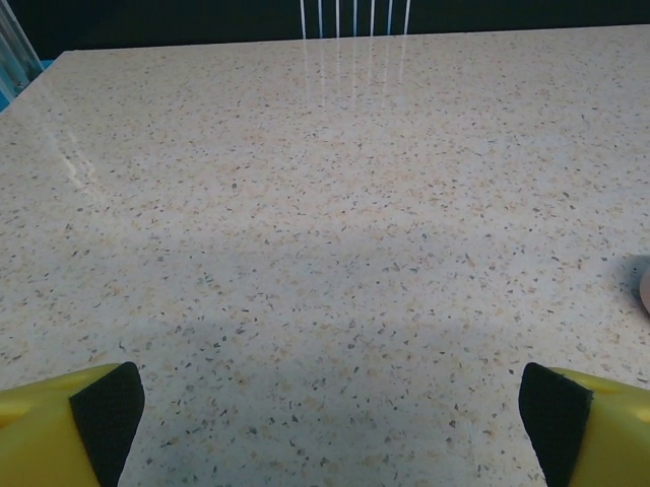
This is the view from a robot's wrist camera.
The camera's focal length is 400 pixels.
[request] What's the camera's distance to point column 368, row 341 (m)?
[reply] Somewhere near 0.183 metres.
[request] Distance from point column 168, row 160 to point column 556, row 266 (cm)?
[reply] I'd say 25.9 centimetres.
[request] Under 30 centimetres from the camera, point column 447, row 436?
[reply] yep
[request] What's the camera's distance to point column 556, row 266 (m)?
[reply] 0.208 metres from the camera.
